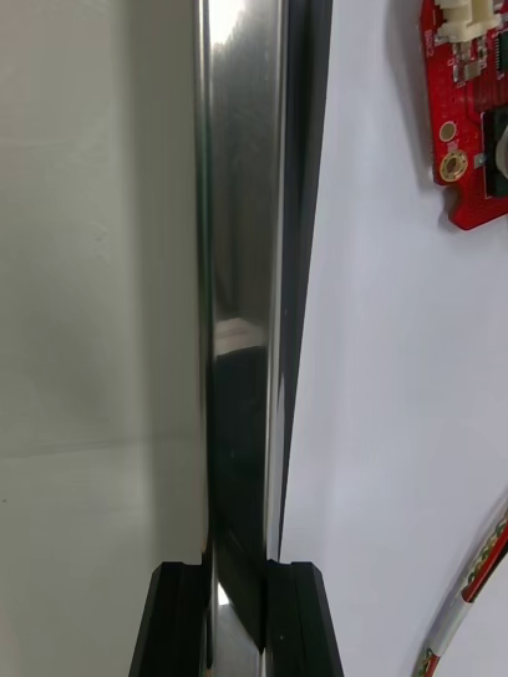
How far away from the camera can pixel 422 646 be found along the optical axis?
171 mm

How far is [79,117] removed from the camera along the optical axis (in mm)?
88

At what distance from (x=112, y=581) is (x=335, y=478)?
0.066m

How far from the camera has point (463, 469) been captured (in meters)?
0.144

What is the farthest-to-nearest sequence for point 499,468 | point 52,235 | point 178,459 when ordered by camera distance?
point 499,468 > point 178,459 > point 52,235

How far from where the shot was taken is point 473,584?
0.165 metres

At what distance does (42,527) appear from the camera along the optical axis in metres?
0.118

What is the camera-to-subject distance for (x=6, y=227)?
0.300 ft

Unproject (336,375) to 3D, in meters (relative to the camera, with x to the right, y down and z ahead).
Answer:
(0.020, 0.009, 0.121)

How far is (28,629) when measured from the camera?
12.9 centimetres

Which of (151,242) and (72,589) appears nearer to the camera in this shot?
(151,242)

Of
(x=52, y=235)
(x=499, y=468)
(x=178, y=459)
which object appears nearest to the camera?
(x=52, y=235)

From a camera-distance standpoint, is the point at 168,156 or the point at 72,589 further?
the point at 72,589

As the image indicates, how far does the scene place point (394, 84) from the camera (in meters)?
0.099

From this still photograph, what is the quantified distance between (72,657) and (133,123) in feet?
0.462

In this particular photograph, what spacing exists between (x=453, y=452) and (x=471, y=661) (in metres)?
0.098

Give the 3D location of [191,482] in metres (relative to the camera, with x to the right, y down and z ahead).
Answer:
(-0.016, 0.036, 0.124)

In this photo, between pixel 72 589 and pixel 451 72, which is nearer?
pixel 451 72

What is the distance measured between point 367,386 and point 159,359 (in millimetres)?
53

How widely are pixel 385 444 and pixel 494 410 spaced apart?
0.033m

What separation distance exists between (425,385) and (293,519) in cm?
5.1

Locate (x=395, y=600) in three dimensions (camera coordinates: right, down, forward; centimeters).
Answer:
(4.5, 8.4, 15.8)

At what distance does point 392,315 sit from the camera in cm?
11.9
